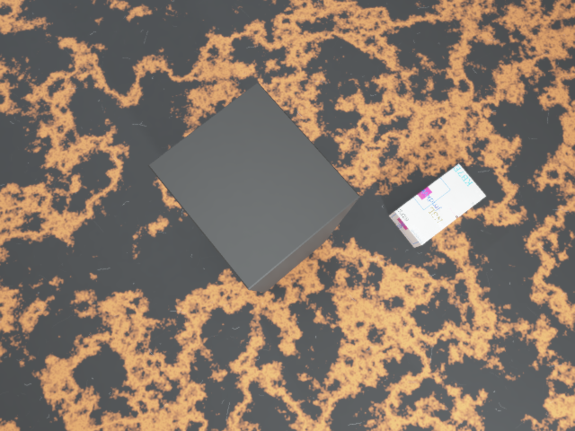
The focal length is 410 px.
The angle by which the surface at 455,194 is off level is 0 deg.
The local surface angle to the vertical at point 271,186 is 90 deg.
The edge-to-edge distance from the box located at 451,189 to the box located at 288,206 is 8 cm.
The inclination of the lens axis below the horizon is 79 deg.
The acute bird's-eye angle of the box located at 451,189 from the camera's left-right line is 36 deg.
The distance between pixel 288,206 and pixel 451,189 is 28 cm.
